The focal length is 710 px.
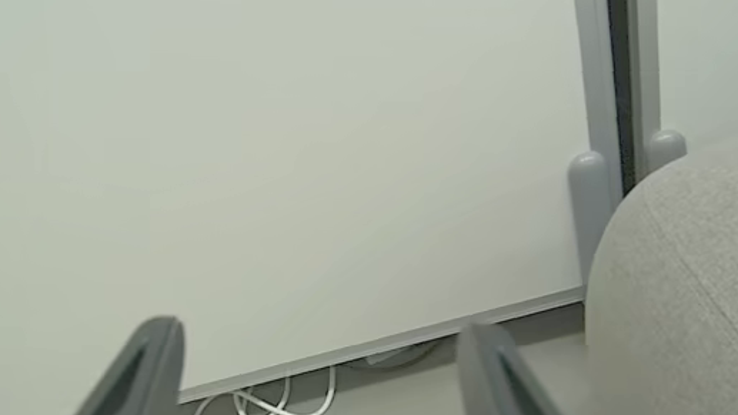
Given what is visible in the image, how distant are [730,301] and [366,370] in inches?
23.96

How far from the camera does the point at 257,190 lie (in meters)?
0.73

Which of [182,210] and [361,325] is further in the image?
[361,325]

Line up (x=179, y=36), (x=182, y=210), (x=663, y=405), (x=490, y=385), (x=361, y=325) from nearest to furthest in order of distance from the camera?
(x=490, y=385), (x=663, y=405), (x=179, y=36), (x=182, y=210), (x=361, y=325)

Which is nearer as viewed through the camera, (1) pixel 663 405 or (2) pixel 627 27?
(1) pixel 663 405

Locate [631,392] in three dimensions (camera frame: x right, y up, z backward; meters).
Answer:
(0.154, -0.109, -0.408)

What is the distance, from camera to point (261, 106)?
69.4 centimetres

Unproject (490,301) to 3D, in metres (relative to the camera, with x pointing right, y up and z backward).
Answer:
(0.139, -0.110, -0.812)

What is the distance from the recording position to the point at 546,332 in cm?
87.4

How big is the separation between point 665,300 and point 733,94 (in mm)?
439

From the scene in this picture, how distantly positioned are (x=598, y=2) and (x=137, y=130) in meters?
0.46

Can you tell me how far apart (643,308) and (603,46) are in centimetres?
37.5

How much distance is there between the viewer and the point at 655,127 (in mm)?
746

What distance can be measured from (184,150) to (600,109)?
420 mm

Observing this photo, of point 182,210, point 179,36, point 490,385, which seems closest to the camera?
point 490,385

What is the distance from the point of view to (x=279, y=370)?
822 millimetres

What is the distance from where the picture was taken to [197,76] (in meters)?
0.68

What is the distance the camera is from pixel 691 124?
749 millimetres

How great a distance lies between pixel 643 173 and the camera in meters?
0.76

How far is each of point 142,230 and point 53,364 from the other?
21.9 centimetres

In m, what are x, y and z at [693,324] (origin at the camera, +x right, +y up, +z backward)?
(0.161, -0.059, -0.352)

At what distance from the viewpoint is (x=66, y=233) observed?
728 mm
